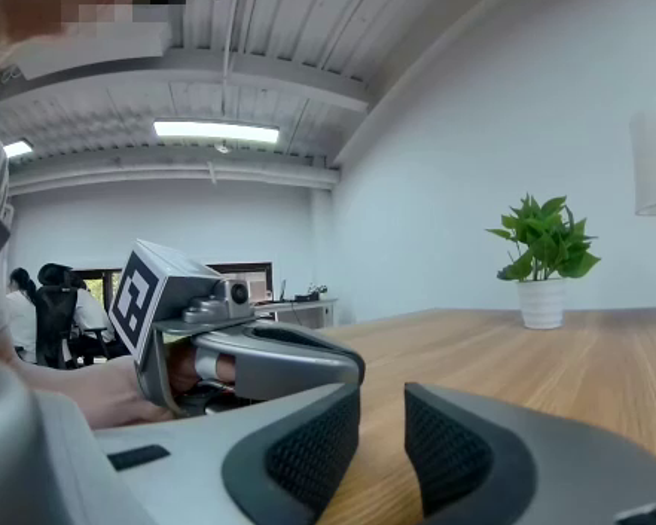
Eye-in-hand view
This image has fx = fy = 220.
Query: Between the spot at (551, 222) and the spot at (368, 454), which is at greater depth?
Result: the spot at (551, 222)
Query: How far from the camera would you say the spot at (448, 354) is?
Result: about 29.3 cm
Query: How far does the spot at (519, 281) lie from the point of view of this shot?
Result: about 34.7 cm
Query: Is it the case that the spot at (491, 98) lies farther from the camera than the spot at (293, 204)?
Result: no
